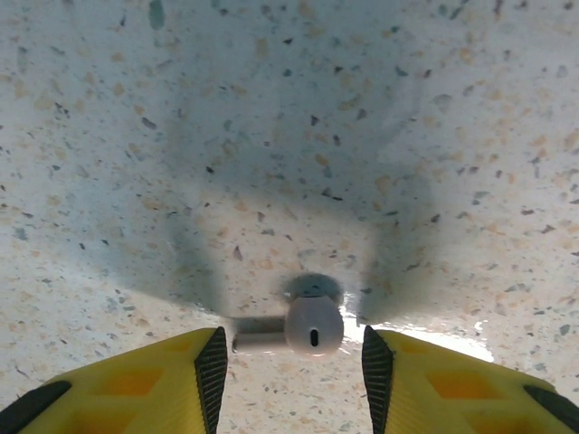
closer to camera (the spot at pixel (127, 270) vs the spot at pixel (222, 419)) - the spot at pixel (127, 270)
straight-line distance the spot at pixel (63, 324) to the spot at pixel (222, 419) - 2.3 in
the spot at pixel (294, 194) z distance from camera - 3.3 in
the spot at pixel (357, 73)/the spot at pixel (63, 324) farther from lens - the spot at pixel (63, 324)
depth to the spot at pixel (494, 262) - 3.5 in
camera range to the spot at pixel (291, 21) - 2.8 in
